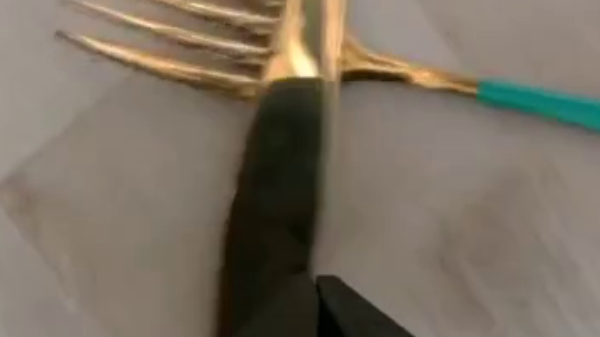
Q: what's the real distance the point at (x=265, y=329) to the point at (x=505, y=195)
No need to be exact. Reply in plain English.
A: Best guess: 7 centimeters.
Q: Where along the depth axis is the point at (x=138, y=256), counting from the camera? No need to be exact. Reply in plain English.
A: The depth is 11 centimeters.
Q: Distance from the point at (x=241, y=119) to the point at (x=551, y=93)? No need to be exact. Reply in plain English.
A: Estimated: 6 centimeters.
